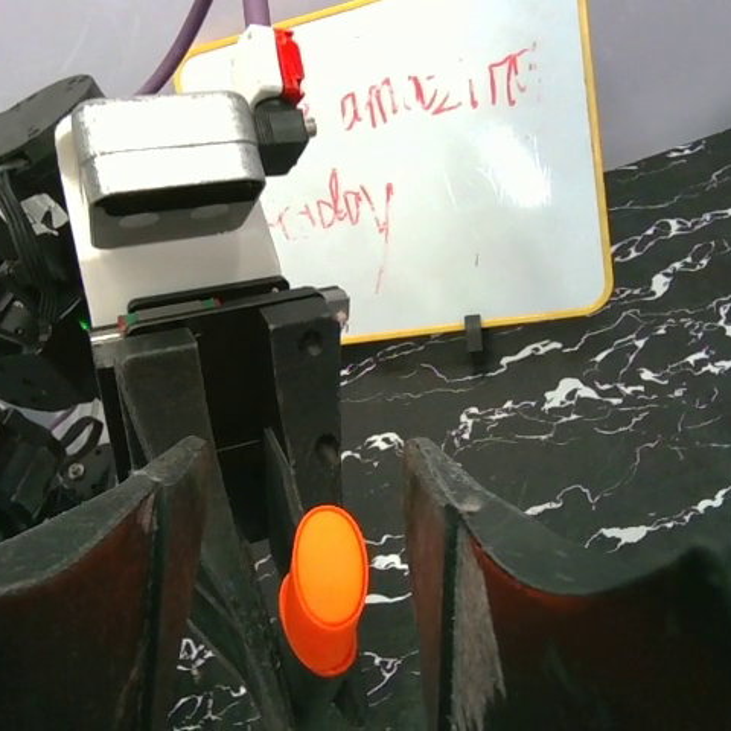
Looking through the camera, the cap at (x=326, y=587) is about 132mm away.
From the image, the width of the cap at (x=326, y=587) is estimated at 18mm.
